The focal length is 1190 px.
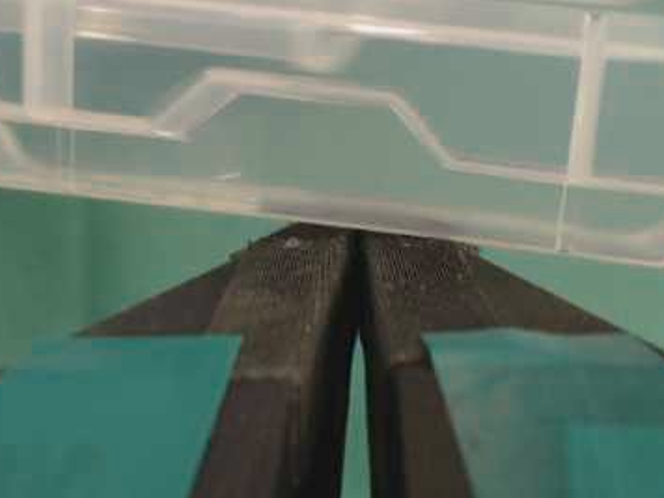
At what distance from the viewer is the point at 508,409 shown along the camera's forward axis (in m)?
0.081

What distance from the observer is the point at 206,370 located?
0.086 metres

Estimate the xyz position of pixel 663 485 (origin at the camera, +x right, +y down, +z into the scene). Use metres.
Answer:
(0.020, 0.014, 0.071)

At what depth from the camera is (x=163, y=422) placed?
7.9 cm

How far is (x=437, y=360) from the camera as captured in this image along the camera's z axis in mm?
89

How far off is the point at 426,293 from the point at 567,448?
3.7 centimetres

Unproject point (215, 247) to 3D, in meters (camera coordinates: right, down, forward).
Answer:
(-0.037, -0.001, 0.383)

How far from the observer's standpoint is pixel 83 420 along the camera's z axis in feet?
0.258

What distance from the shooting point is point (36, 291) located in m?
0.393

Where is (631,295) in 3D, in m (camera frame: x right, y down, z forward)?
(0.095, 0.015, 0.376)

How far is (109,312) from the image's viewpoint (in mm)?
393

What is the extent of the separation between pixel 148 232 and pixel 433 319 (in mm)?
288

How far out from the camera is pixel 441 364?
0.088 metres

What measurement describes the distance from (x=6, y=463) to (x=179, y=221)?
31.0 cm

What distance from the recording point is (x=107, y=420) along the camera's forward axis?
3.10 inches
